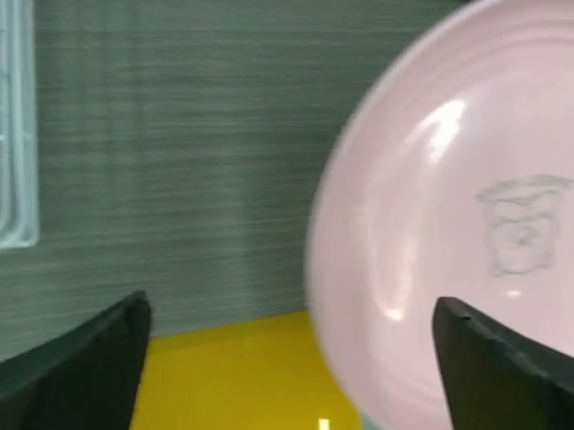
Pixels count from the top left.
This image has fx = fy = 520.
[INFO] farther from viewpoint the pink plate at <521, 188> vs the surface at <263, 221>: surface at <263, 221>
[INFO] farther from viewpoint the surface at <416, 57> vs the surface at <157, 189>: surface at <157, 189>
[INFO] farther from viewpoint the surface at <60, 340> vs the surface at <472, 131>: surface at <472, 131>
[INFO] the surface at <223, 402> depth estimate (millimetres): 311
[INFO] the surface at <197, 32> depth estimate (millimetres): 357
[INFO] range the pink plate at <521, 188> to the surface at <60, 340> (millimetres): 182
